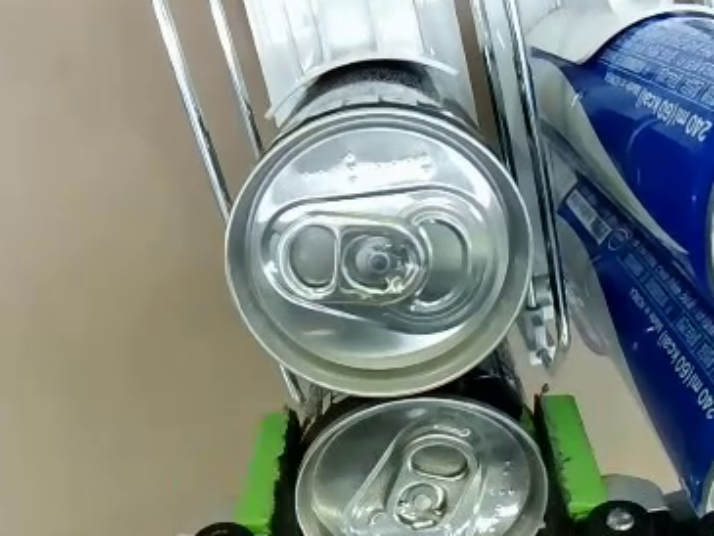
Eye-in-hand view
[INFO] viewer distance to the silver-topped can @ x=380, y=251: 11.5 centimeters
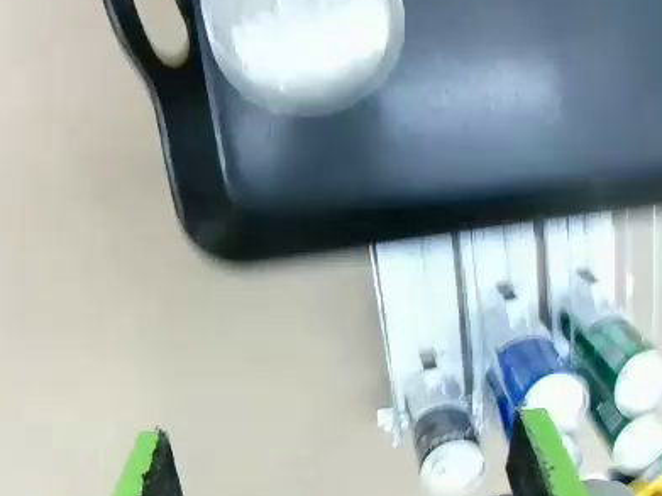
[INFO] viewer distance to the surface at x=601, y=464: 59.2 centimeters
